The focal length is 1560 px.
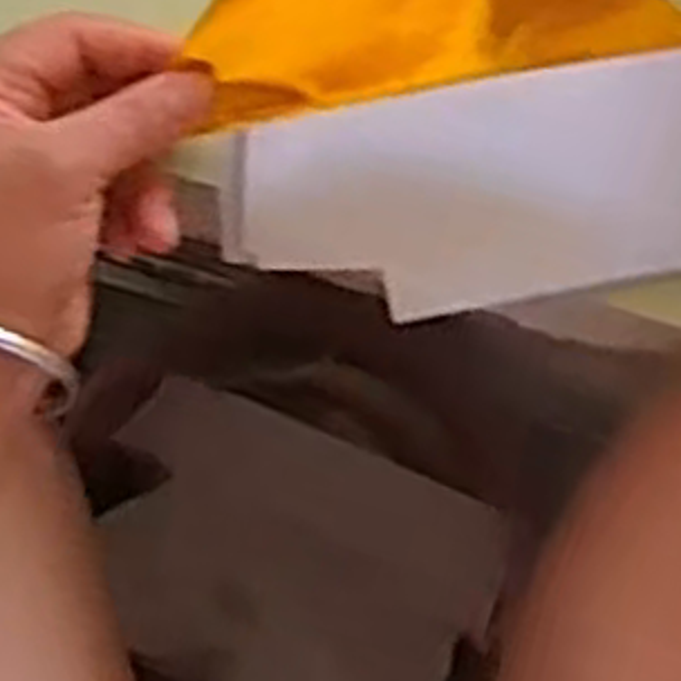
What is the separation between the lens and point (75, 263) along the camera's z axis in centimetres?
46.5

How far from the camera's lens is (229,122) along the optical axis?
0.504 m

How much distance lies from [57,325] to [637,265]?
183 mm

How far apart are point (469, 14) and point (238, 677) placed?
38.3 centimetres

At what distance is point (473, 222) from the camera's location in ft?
1.649

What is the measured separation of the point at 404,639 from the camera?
2.567 feet

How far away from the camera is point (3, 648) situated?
0.511m

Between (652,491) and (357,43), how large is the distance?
178 mm

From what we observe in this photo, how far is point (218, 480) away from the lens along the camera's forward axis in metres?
0.771

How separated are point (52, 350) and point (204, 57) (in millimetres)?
103

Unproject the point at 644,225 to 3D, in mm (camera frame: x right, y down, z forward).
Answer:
(98, -37, 499)

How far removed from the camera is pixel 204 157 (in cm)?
50.6

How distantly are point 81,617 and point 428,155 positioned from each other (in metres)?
0.199

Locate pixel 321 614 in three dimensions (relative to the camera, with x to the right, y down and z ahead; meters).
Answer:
(-0.009, 0.135, 0.785)

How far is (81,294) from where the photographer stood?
0.475 m

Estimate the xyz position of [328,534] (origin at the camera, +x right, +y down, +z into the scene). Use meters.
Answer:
(-0.006, 0.095, 0.782)

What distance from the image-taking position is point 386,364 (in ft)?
2.702

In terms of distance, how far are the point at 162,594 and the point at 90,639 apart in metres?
0.213
